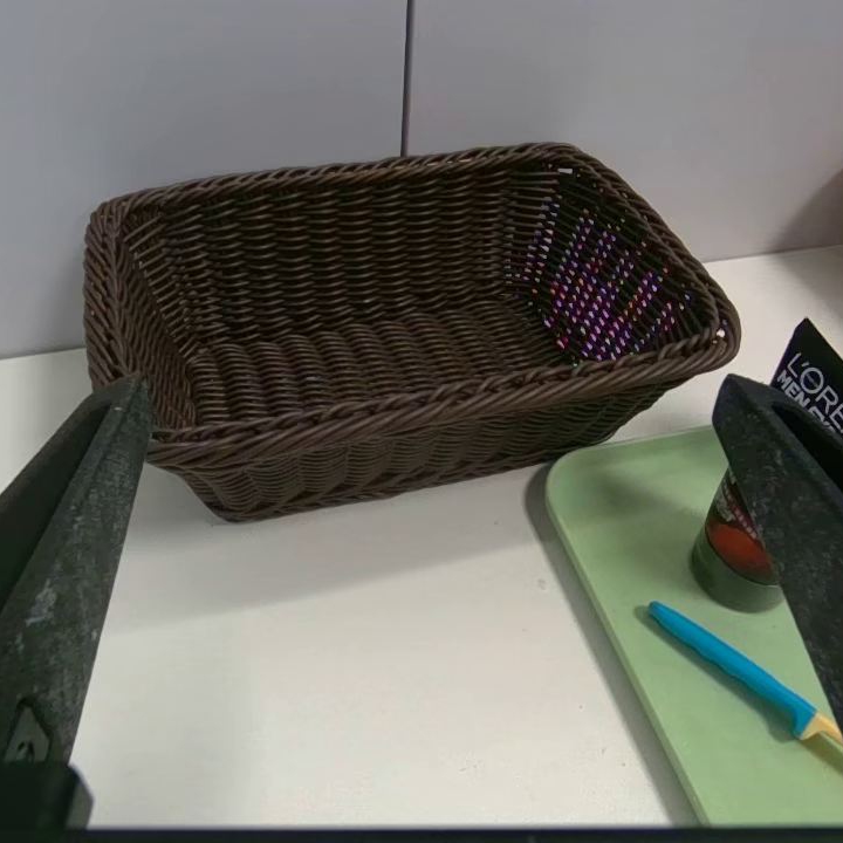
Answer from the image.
Operator: To pick up the brown basket @ (401, 323), how wide is it across?
Robot: 18.6 cm.
Operator: Let me know the length of the brown basket @ (401, 323).
Robot: 29.7 cm.
